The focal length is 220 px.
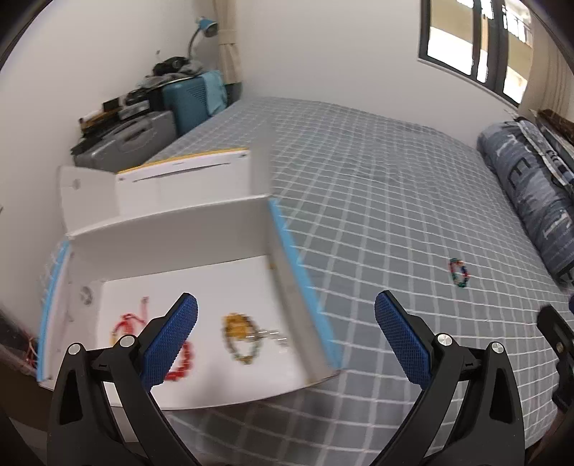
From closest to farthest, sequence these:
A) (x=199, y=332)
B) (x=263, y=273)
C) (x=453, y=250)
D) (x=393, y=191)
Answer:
(x=199, y=332)
(x=263, y=273)
(x=453, y=250)
(x=393, y=191)

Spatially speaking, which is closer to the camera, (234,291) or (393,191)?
(234,291)

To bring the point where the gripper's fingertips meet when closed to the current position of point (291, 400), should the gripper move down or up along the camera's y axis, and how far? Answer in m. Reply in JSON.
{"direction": "down", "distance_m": 0.165}

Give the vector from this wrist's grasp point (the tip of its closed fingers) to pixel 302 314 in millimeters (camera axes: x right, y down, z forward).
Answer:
(18, 48, 91)

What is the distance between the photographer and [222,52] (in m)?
0.827

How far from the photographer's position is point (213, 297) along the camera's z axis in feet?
1.021

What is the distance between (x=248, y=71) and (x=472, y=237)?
1.324 m

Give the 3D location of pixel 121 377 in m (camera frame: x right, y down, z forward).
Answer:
(-0.052, 0.045, 0.044)

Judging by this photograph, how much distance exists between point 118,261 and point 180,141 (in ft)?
2.110

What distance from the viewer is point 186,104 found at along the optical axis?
31.72 inches

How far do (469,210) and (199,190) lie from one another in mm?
799

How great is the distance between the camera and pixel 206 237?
31.0 centimetres

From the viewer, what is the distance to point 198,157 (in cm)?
46.1

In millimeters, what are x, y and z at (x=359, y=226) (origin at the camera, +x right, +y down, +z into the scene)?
(154, -19, 442)

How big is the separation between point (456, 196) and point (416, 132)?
480 mm

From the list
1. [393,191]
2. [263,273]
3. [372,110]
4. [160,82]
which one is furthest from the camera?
[372,110]

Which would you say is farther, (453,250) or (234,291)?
(453,250)

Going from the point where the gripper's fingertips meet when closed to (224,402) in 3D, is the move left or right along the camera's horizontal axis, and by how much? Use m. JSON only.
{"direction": "left", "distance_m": 0.074}

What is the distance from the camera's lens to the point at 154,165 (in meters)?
0.435

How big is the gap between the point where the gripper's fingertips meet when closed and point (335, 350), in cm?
7.7

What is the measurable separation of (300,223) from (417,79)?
1045 mm

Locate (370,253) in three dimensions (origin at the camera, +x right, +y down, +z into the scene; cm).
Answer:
(15.6, 3.4, 38.6)

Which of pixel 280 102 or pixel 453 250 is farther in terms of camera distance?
pixel 280 102

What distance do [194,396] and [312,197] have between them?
0.458m

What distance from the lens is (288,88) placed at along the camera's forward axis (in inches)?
40.54

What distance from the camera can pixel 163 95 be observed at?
0.739 metres

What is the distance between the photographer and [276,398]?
21.4 cm
